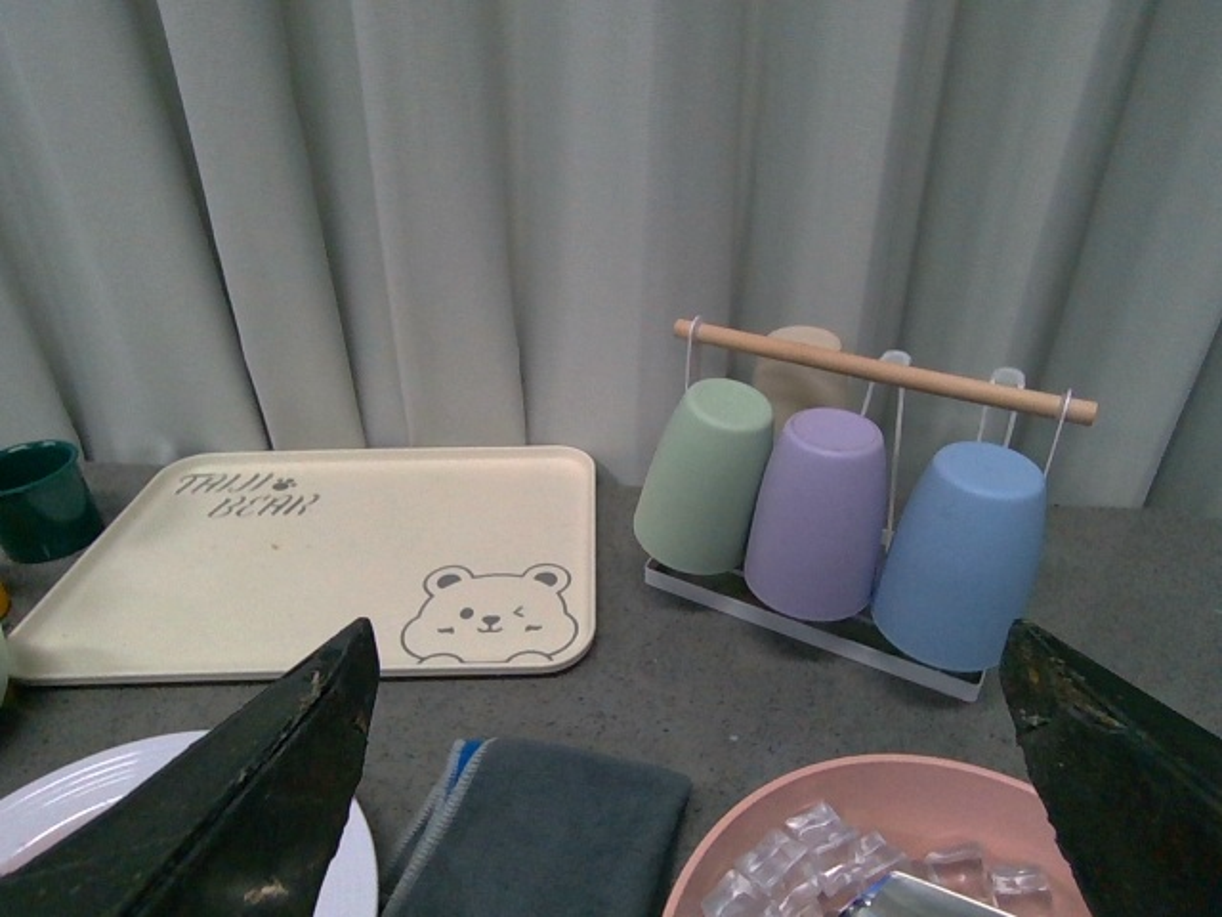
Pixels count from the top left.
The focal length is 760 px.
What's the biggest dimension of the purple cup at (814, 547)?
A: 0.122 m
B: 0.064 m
A
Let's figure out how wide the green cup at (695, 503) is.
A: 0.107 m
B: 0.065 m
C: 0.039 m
B
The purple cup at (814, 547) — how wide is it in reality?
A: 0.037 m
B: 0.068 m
B
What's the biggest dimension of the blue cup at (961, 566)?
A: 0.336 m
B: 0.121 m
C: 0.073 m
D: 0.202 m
B
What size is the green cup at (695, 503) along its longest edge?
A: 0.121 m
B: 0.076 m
A
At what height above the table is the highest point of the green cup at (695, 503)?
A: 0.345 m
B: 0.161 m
B
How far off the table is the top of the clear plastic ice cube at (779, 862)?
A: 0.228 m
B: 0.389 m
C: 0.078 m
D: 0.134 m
C
